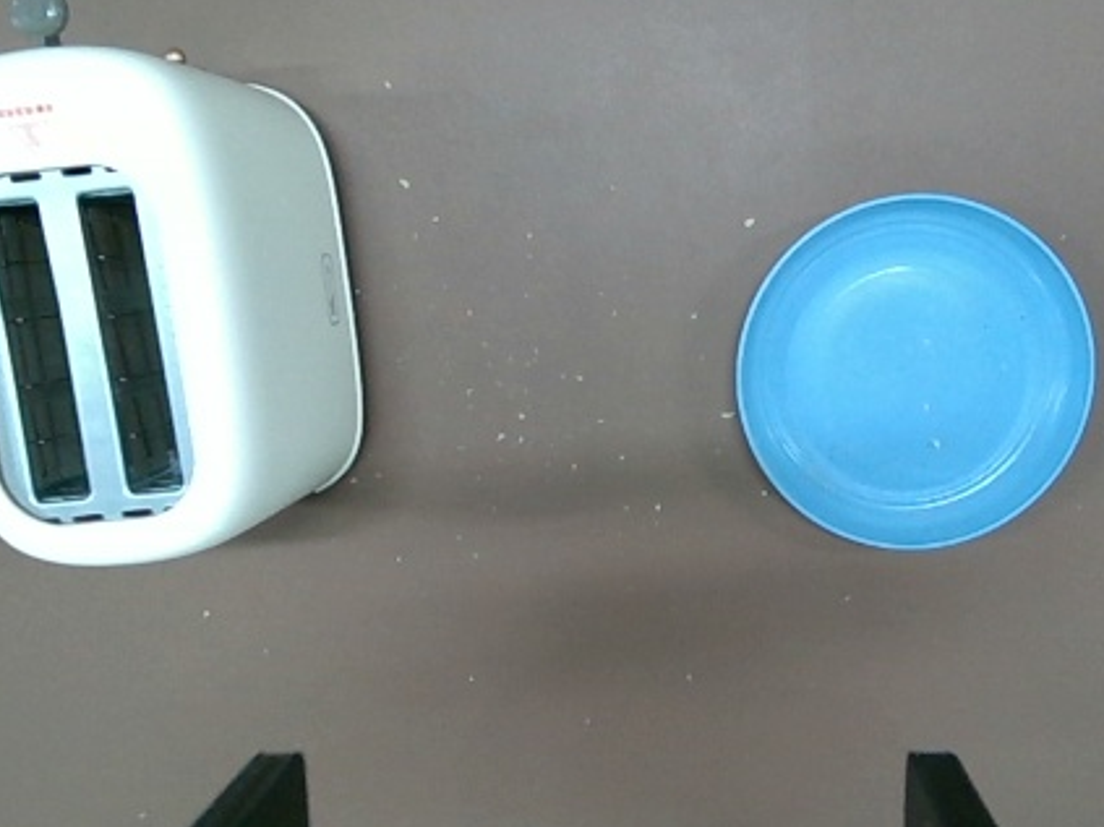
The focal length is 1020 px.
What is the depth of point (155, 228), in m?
0.42
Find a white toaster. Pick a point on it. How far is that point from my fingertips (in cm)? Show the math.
Where the fingertips would meet: pixel (611, 774), depth ≈ 16.4 cm
White toaster: pixel (129, 212), depth ≈ 45.3 cm
Ahead = object depth - fingertip depth = 45.3 - 16.4 = 28.9 cm
Right of the fingertips ≈ -23.5 cm
Down from the fingertips ≈ -14.3 cm
Total distance = sqrt(ahead^2 + right^2 + down^2) = sqrt(28.9^2 + (-23.5)^2 + (-14.3)^2) = 39.9 cm
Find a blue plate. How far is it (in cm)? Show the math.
Position in the image: (917, 343)
Edge pixels: (737, 373), (1092, 373)
Span in pixels = 1092 - 737 = 355 px
True span ≈ 19.7 cm
Depth = focal length * true span / span in pixels = 1020 * 19.7 / 355 = 56.6 cm
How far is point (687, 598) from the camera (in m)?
0.61
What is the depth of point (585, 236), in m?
0.57
